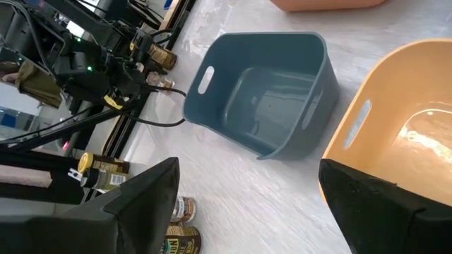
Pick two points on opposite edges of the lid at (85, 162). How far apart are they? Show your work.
Real size ~ 5.0 cm
Edges: (82, 173), (88, 153)
Apparent size = sqrt((88 - 82)**2 + (173 - 153)**2) = 21 px
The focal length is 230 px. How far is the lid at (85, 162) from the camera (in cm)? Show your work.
Distance from the camera = focal length * real size / apparent size = 230 * 5.0 / 21 = 54.8 cm
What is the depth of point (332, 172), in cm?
9.7
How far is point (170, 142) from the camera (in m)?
0.520
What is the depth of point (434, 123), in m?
0.205
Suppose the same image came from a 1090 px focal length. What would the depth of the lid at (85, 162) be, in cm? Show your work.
Distance from the camera = focal length * real size / apparent size = 1090 * 5.0 / 21 = 259.5 cm
